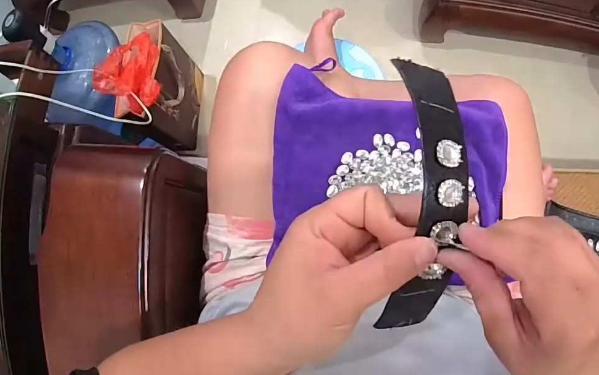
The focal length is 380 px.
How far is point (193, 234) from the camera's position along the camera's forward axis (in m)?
0.455

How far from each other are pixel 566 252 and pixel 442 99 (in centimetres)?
10.8

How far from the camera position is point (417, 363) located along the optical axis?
0.258 m

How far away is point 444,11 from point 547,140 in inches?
21.61

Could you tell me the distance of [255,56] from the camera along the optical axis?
441 mm

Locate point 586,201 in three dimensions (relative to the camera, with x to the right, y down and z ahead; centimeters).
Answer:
(48.2, 3.4, 51.2)

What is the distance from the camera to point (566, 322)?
0.129 metres

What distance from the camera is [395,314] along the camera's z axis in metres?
0.218

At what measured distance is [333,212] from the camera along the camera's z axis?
7.88 inches

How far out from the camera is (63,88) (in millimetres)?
686

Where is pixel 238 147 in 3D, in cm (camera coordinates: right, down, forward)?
(-7.0, -4.4, 42.3)

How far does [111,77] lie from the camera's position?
67.1 centimetres

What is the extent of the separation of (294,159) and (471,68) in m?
0.824

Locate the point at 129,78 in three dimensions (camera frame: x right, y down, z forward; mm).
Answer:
(-347, -204, 683)

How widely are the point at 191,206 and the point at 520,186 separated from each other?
1.277 ft

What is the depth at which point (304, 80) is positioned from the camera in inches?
16.05

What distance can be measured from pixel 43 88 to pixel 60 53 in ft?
0.712
